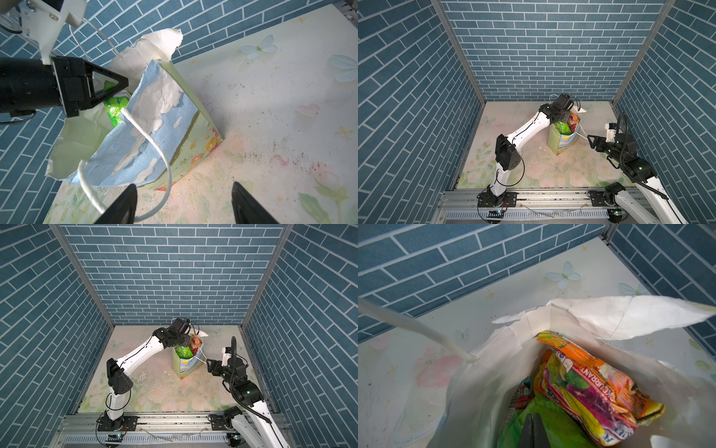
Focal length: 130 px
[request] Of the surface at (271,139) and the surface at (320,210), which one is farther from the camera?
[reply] The surface at (271,139)
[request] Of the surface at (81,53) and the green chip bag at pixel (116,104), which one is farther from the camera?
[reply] The surface at (81,53)
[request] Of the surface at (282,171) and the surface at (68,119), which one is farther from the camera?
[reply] The surface at (282,171)
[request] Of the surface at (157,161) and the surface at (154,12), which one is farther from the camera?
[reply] The surface at (154,12)
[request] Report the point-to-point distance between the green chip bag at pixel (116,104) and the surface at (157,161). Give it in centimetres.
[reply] 11.1cm
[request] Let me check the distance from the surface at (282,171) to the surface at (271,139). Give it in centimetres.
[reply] 6.6cm
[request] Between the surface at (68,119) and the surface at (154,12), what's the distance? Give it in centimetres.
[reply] 47.0cm
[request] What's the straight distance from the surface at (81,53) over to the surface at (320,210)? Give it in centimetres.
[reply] 101.0cm
